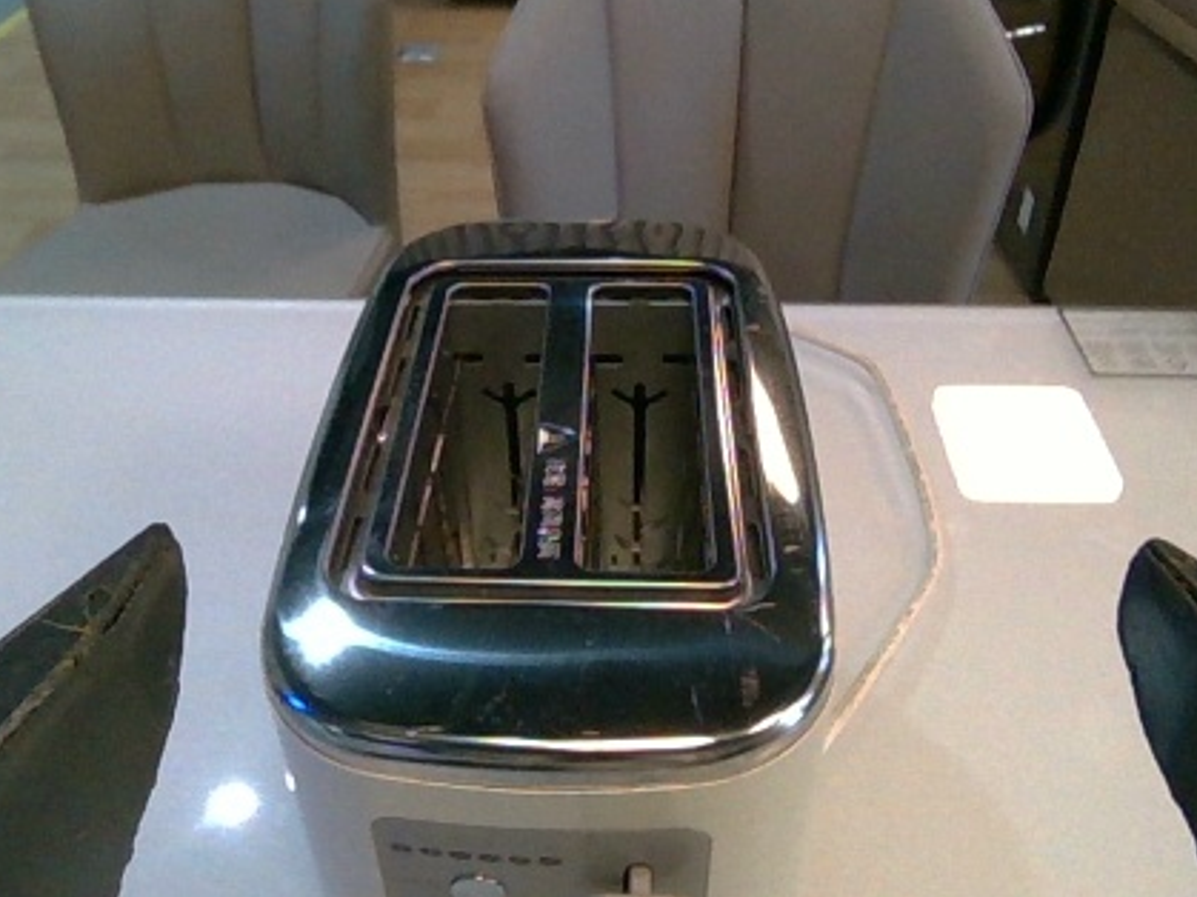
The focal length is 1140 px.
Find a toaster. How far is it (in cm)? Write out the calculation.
Location: (547, 612)
Opposite edges: (267, 607), (829, 607)
Apparent size = 829 - 267 = 562 px
Physical size ≈ 14.8 cm
Depth = focal length · physical size / apparent size = 1140 · 14.8 / 562 = 30.0 cm
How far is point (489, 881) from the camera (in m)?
0.296
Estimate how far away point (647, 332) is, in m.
0.428
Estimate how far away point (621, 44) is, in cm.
106.4
